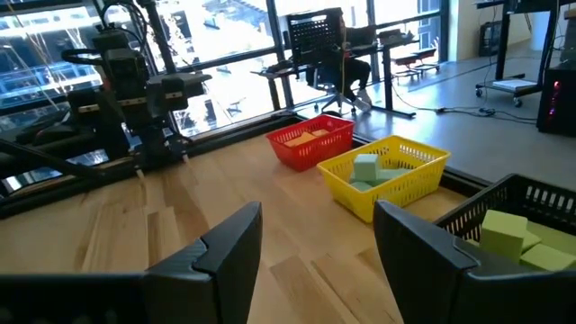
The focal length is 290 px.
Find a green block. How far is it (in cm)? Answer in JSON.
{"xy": [502, 225], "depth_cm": 25.1}
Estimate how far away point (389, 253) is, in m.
0.09
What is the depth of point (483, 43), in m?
5.22
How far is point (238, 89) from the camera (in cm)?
363.9
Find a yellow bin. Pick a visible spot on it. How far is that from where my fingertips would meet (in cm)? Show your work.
Where the fingertips would meet: at (321, 213), depth ≈ 10.9 cm
Yellow bin: at (405, 153), depth ≈ 46.5 cm
Ahead = object depth - fingertip depth = 46.5 - 10.9 = 35.6 cm
Right of the fingertips ≈ 16.8 cm
Down from the fingertips ≈ -3.4 cm
Distance = √(ahead² + right² + down²) = √(35.6² + 16.8² + (-3.4)²) = 39.5 cm
